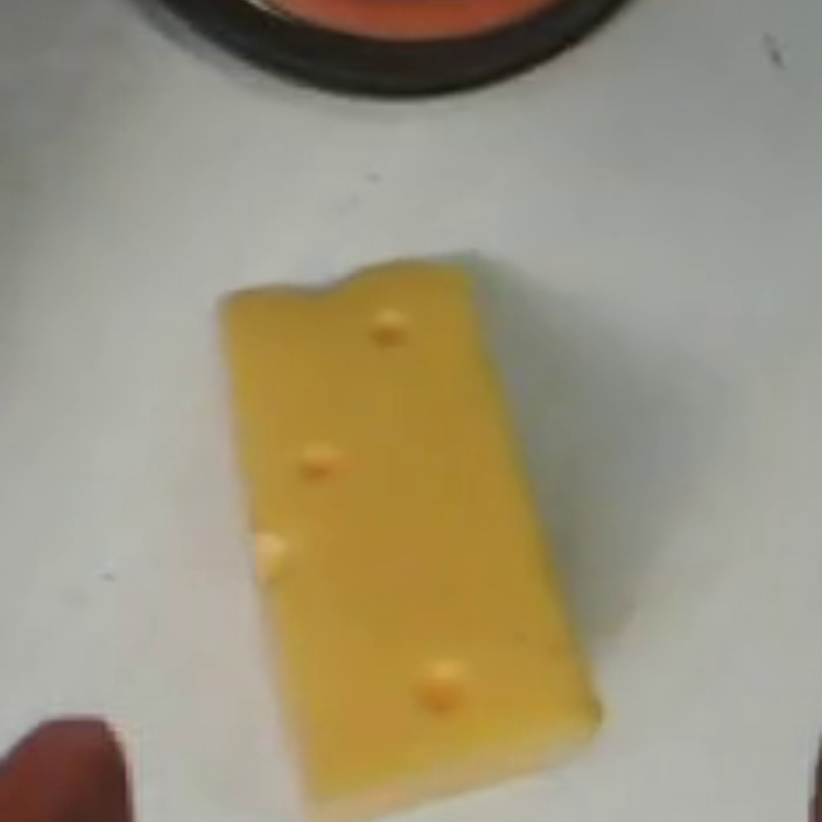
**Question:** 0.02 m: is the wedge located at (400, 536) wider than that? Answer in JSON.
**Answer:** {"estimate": true}

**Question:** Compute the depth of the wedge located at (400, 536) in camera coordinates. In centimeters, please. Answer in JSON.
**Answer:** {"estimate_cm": 19.2}

